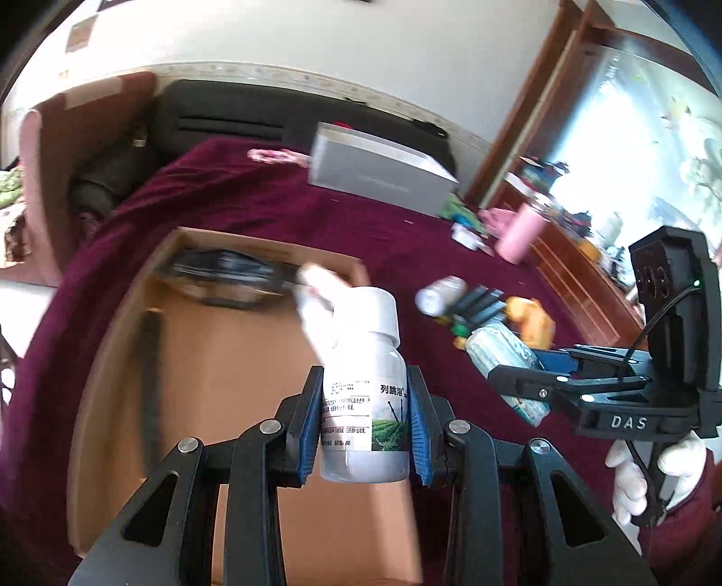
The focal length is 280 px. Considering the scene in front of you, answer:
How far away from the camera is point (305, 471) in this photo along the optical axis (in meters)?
0.071

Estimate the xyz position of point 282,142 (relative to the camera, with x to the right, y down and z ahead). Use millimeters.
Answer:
(-404, -821, 1183)

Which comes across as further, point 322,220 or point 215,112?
point 215,112

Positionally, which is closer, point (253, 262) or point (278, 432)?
point (278, 432)

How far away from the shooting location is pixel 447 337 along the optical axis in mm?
316

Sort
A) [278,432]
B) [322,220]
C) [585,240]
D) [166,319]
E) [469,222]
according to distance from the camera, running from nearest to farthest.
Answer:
1. [278,432]
2. [166,319]
3. [322,220]
4. [469,222]
5. [585,240]

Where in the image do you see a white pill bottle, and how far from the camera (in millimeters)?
(365, 397), 95 millimeters

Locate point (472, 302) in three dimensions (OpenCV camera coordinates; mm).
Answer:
(155, -3, 368)

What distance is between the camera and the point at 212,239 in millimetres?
239

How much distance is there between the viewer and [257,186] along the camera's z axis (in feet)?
1.324

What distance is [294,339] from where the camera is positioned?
0.233 meters

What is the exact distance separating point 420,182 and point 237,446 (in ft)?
1.764

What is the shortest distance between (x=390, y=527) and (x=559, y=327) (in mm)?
508

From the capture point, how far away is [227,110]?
1.030m

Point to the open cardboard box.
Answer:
[216,360]

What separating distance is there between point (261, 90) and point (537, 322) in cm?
157.6

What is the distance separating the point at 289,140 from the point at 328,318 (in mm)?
1325

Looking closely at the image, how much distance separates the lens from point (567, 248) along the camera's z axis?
3.062ft

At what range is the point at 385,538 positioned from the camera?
13.6cm

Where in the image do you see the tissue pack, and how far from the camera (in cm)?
(505, 355), 17.5 cm
